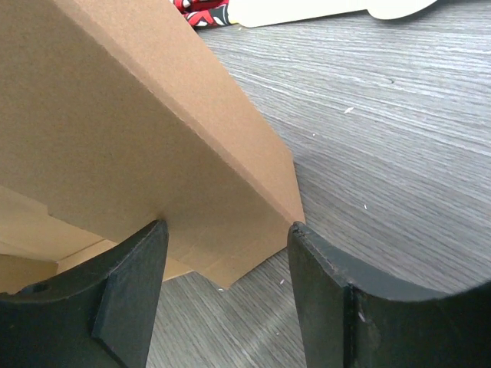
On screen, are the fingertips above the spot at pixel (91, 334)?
Yes.
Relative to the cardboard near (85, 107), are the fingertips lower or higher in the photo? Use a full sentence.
The fingertips are lower in the photo.
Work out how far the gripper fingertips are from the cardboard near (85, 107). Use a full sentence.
Measured from the fingertips, the cardboard near (85, 107) is 78 millimeters away.
